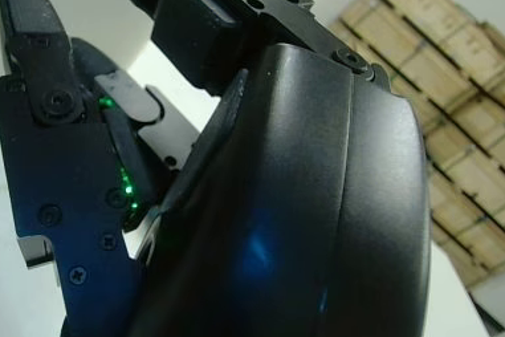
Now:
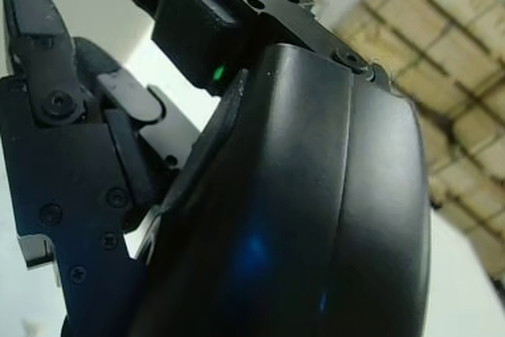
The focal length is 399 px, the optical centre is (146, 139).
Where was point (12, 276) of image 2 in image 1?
[12, 298]
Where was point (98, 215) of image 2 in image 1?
on the gripper
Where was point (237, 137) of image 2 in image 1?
on the gripper
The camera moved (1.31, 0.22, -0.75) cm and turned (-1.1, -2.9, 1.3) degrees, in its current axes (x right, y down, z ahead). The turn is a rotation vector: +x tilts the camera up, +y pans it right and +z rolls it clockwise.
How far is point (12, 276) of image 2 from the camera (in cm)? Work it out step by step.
Match in image 1: (12, 298)
Lens distortion: small
Corrected for the turn = (12, 298) rotated by (1.1, 2.9, -1.3) degrees = (38, 290)
Shift in x = 38 - 12 = 26 px
Pixels from centre = 38 - 146 = -108 px
Depth = (focal length * move right - pixels from centre * move ahead) / shift = (399 * 1.31 - (-108) * (-0.75)) / 26 = (522.69 - 81) / 26 = 441.69 / 26 = 17.0 cm
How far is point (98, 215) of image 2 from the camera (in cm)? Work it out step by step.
Match in image 1: it moves with the camera, so can't triangulate
Estimated depth: about 7.4 cm
